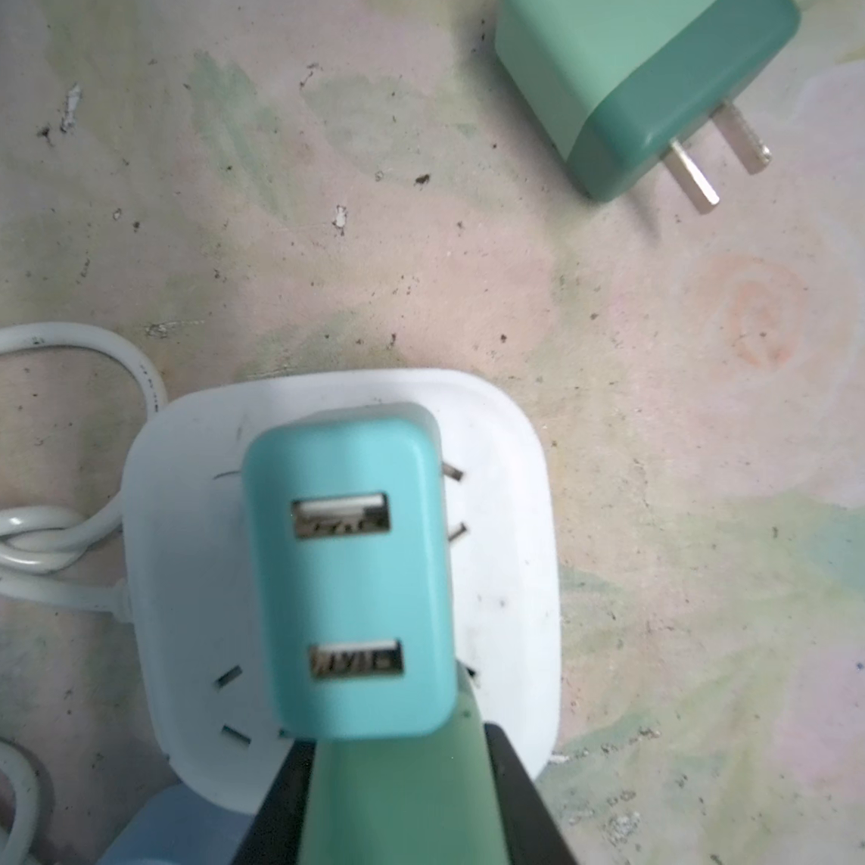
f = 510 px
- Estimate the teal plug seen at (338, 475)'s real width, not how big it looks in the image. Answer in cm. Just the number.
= 2.5
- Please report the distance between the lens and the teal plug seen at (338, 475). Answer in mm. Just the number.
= 64
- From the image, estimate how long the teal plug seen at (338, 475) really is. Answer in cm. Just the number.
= 4.0
